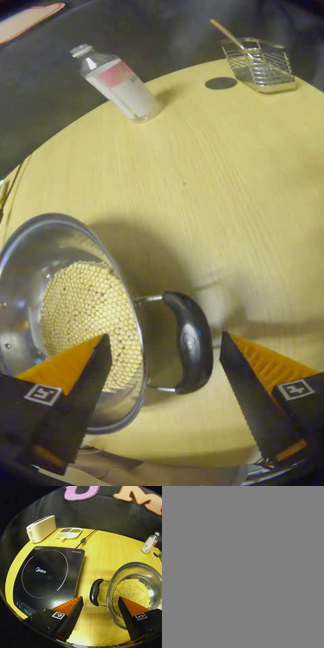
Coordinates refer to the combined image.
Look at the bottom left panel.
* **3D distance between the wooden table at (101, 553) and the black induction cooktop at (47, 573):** 24.7 centimetres
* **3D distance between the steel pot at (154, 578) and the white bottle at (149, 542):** 23.5 centimetres
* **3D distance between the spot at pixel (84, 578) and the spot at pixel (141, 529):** 52.2 centimetres
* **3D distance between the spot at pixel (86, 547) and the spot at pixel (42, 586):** 27.6 centimetres
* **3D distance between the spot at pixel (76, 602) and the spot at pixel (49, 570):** 16.0 centimetres
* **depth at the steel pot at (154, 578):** 16.1 centimetres
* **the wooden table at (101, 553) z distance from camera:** 31.9 centimetres
